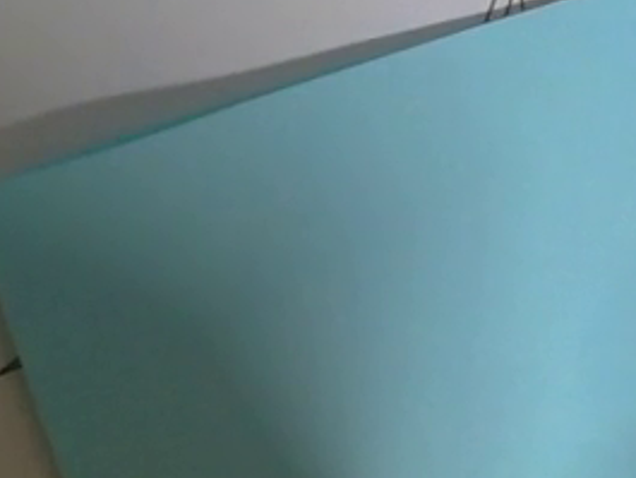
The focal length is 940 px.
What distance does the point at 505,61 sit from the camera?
94 millimetres

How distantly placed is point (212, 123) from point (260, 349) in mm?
20

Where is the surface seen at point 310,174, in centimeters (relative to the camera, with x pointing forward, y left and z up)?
(8.3, 0.1, 0.6)

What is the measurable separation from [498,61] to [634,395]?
48 millimetres

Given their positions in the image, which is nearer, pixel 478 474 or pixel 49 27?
pixel 49 27

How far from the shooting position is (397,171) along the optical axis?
8.8cm

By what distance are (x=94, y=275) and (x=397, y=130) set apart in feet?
0.102

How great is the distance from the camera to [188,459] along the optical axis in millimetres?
80

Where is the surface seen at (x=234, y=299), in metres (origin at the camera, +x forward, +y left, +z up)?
(0.080, 0.007, -0.005)

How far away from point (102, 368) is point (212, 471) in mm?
15

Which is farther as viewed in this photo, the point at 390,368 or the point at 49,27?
the point at 390,368

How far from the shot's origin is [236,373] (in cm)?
8.2

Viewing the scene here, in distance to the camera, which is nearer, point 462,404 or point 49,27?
point 49,27

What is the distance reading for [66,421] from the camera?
0.073 meters

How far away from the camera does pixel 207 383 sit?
3.16 inches

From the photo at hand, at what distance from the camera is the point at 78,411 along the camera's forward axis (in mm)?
74

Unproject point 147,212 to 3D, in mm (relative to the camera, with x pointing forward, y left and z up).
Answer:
(75, 13, 2)

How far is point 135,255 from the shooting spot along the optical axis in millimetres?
75

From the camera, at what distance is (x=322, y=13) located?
3.20 inches

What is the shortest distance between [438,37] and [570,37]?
0.018m
